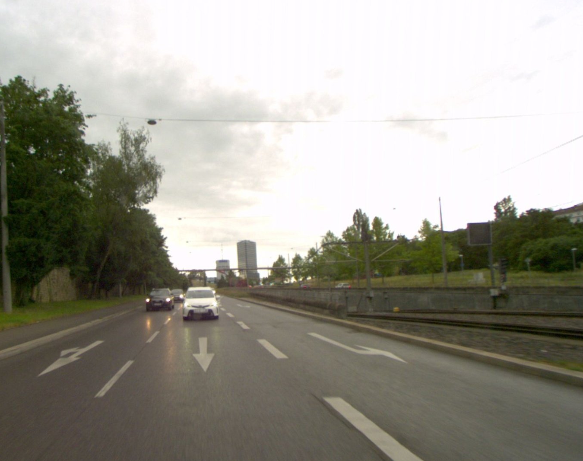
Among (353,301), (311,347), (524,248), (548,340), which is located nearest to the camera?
(311,347)

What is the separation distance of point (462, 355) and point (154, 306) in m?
21.7

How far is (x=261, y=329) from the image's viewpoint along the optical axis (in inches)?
557

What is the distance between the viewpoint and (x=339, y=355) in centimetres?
918

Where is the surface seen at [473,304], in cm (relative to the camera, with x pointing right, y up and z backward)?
(1390, -621, -3519)

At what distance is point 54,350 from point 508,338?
13609mm

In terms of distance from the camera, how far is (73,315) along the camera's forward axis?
19.8m

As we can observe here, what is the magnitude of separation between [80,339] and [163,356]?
5119 mm

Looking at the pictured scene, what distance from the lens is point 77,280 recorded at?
3584cm

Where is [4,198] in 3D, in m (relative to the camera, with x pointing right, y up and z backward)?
(-15.03, 1.90, -18.22)

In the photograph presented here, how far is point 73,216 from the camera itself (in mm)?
26079

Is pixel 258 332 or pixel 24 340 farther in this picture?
pixel 258 332

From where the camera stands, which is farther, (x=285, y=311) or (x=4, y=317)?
(x=285, y=311)

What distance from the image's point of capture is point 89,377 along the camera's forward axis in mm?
6622

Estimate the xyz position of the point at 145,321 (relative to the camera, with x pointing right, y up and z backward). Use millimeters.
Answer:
(-7241, -4407, -17896)

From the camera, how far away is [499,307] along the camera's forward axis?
106 feet

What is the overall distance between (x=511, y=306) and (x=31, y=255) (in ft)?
105

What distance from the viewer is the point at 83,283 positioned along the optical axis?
37.7 metres

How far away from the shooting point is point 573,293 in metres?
27.8

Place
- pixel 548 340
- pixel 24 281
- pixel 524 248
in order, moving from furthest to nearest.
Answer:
pixel 524 248 → pixel 24 281 → pixel 548 340

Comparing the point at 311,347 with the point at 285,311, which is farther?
the point at 285,311

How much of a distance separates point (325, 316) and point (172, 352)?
9.13 metres

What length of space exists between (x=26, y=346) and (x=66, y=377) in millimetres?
4332
